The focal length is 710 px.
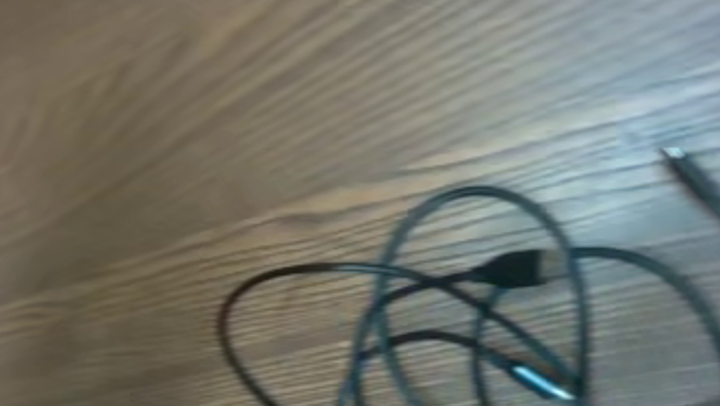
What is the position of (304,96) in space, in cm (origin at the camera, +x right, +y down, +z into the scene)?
(-3.2, -5.9, 40.2)

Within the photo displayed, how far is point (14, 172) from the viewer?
1.586ft

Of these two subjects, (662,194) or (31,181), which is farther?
(31,181)

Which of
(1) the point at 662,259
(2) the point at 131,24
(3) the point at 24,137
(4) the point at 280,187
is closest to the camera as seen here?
(1) the point at 662,259

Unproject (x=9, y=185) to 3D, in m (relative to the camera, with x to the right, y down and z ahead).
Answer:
(-0.246, -0.012, 0.485)

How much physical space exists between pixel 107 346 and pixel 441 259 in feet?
0.76

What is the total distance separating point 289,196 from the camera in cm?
40.4

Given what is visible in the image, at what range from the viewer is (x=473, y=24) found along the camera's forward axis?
36.8 cm

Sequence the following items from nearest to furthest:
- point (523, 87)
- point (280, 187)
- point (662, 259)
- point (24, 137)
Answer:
point (662, 259), point (523, 87), point (280, 187), point (24, 137)

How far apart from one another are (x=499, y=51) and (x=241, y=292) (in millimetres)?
197

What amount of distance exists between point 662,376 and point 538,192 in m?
0.10

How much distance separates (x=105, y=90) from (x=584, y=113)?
0.29 meters

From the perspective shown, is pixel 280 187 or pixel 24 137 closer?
pixel 280 187

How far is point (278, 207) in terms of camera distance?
0.41 meters

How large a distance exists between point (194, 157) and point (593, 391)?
26.1cm

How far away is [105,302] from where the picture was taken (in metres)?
0.45

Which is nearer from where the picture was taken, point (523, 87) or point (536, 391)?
point (536, 391)

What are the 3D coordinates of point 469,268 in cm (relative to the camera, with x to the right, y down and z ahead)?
(5.6, 3.4, 36.4)

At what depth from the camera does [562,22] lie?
0.35 meters

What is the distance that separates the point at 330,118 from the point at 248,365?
0.15 meters

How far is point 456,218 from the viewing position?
36.8 centimetres

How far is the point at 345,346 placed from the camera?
388mm

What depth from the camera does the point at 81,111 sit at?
1.516 ft
